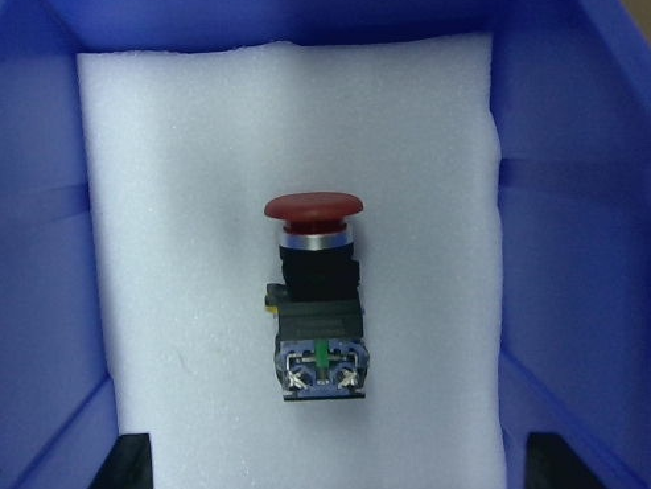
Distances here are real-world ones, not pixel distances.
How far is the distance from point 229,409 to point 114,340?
0.190 feet

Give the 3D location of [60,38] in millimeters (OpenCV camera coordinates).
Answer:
(-102, -79, 229)

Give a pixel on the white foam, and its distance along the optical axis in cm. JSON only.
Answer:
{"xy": [173, 196], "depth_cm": 25.3}

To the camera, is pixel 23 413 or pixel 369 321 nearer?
pixel 23 413

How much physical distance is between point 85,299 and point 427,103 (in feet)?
0.529

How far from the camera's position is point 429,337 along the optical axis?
267 mm

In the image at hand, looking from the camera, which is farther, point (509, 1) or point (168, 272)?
point (168, 272)

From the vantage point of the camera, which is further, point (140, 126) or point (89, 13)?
point (140, 126)

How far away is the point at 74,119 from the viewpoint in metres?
0.239

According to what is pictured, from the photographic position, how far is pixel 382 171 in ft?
0.838

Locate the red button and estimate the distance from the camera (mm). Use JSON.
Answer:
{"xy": [318, 290], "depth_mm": 236}

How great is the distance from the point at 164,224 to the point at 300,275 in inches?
2.55

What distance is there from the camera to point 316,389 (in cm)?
24.3

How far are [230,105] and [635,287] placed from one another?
16.1 centimetres

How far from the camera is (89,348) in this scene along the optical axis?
0.811ft

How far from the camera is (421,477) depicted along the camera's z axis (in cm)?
27.6

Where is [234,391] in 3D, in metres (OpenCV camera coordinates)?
(-0.040, 0.064, 0.266)

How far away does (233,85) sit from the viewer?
0.247m

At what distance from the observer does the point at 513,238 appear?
0.251m
